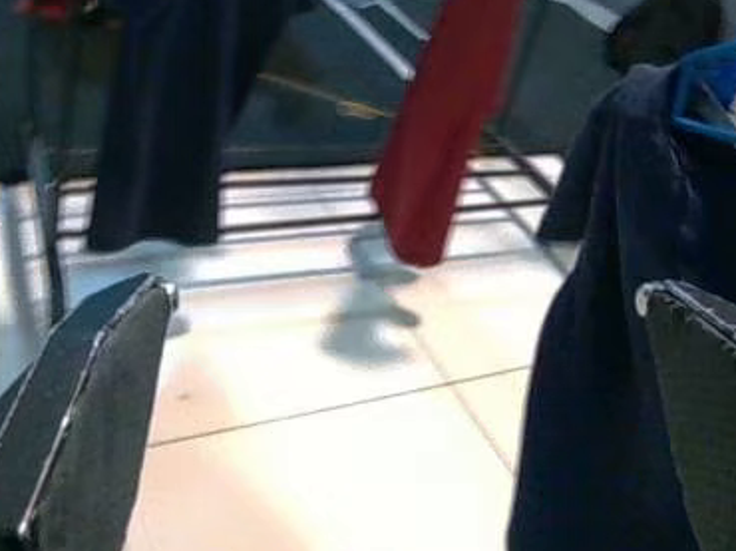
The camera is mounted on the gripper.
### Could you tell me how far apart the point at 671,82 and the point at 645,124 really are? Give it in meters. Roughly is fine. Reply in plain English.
A string stretched from the point at 671,82 to the point at 645,124 would measure 0.02 meters.

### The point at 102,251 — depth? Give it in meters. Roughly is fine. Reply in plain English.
The point at 102,251 appears at a camera distance of 1.09 meters.

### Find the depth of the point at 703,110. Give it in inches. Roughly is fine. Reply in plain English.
The point at 703,110 appears at a camera distance of 15 inches.

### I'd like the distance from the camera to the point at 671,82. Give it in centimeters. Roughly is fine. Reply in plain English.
In camera coordinates, the point at 671,82 has a depth of 38 centimeters.

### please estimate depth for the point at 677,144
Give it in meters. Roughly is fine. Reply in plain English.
The camera sees the point at 677,144 at a depth of 0.38 meters.

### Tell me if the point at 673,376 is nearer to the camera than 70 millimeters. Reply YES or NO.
NO

